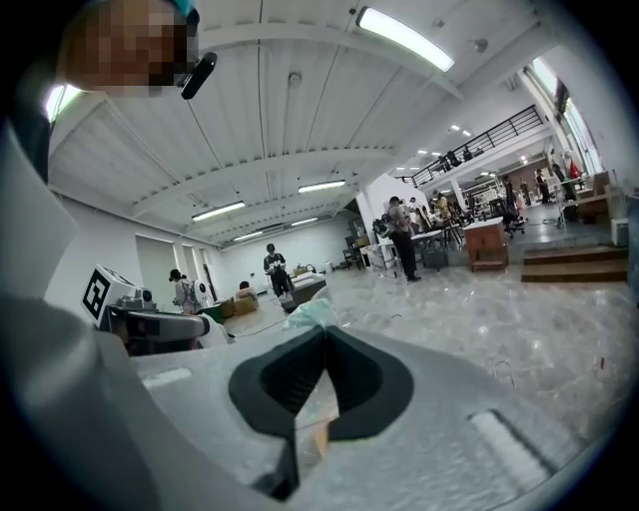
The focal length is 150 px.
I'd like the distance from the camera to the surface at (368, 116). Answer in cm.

Close to 188.8 centimetres.

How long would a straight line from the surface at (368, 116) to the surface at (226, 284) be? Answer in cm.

Just about 620.8 centimetres.

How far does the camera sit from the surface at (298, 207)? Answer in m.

Maybe 5.090 metres.

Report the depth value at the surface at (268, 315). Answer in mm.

Approximately 3392 millimetres.

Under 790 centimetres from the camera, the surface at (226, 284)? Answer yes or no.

Yes.

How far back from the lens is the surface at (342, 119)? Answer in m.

Somewhere near 1.871 metres.

